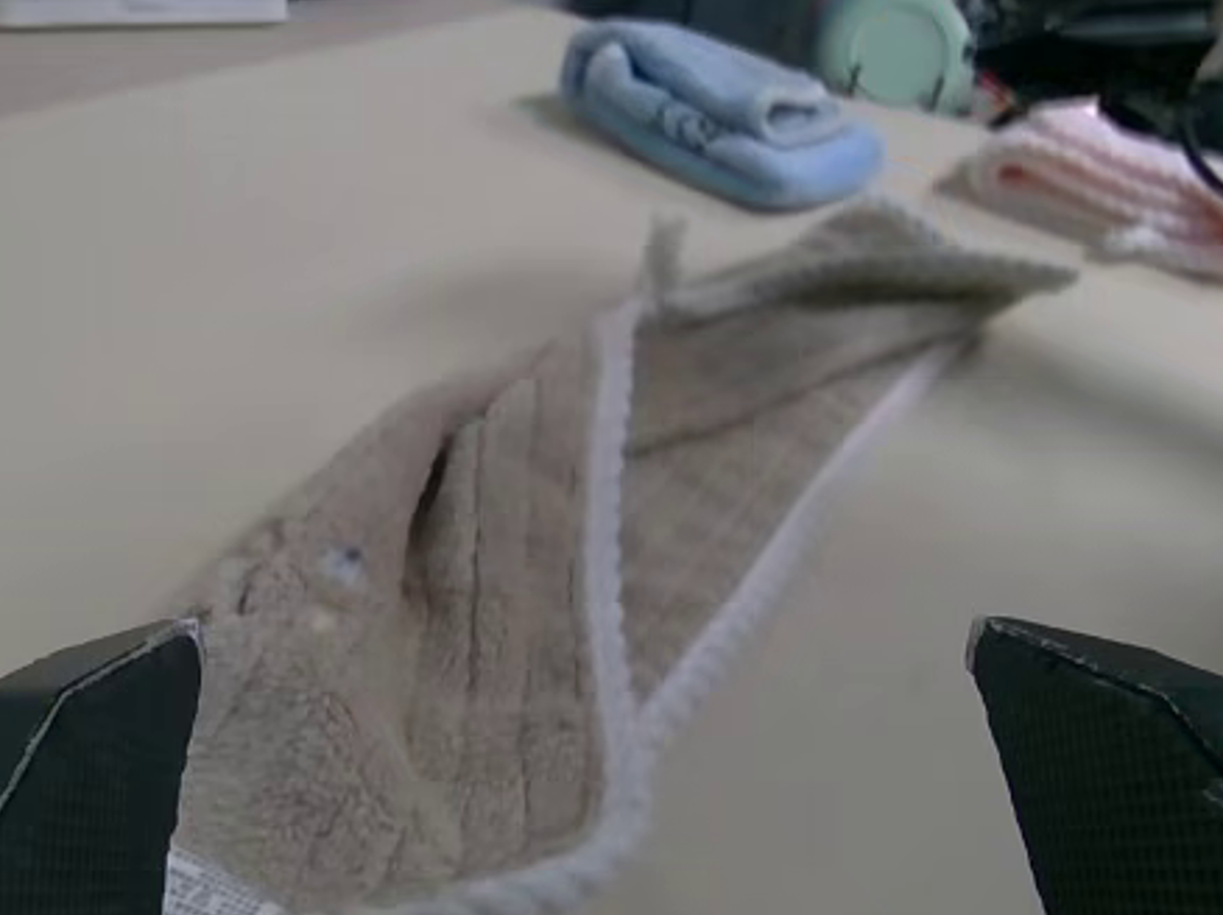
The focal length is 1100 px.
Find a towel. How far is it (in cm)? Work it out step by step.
Position in the image: (749, 126)
Opposite edges: (566, 62), (872, 175)
Size in pixels = √((872 - 566)² + (175 - 62)²) = 326 px
Actual size ≈ 18.2 cm
Depth = focal length · actual size / size in pixels = 1100 · 18.2 / 326 = 61.4 cm
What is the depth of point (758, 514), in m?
0.313
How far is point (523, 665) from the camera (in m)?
0.245
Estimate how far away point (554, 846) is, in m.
0.206
